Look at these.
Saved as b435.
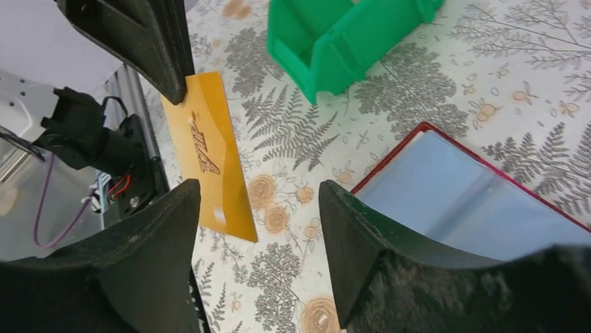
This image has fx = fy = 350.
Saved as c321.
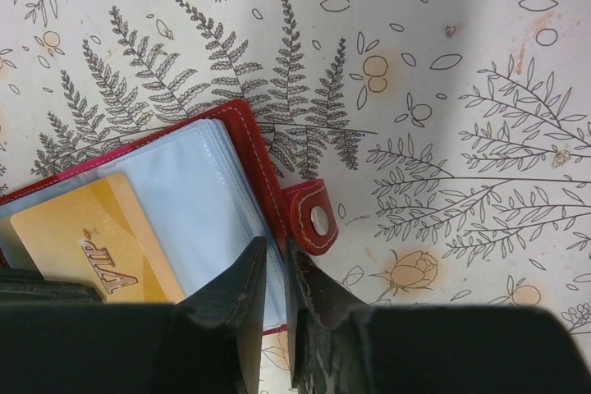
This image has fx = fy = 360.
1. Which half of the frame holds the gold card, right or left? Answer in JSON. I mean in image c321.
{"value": "left"}
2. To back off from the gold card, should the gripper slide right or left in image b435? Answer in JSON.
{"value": "right"}
